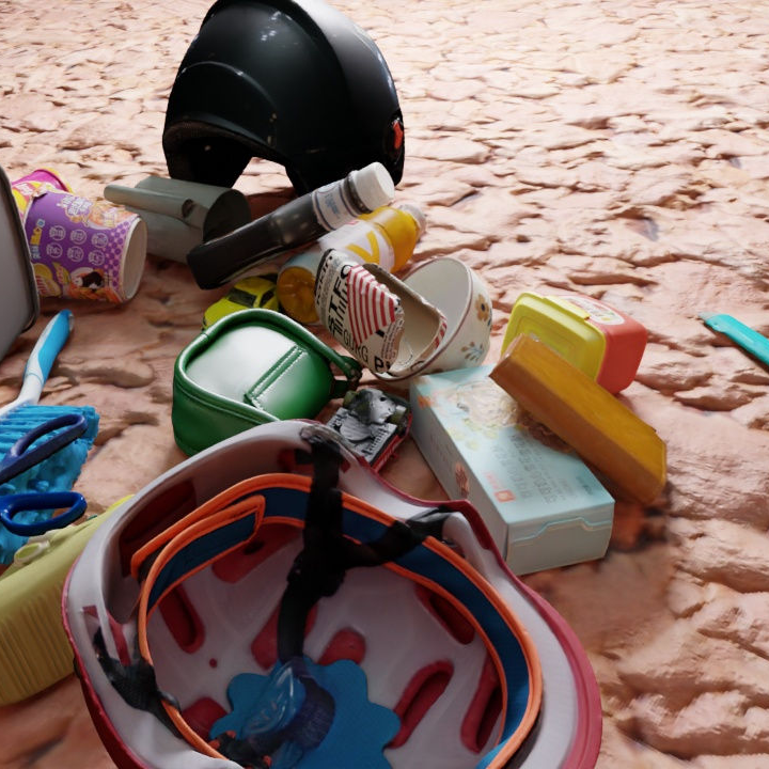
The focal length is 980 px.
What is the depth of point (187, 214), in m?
0.93
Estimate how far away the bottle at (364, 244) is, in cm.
92.2
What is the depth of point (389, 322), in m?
0.74
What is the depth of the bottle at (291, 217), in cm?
87.3
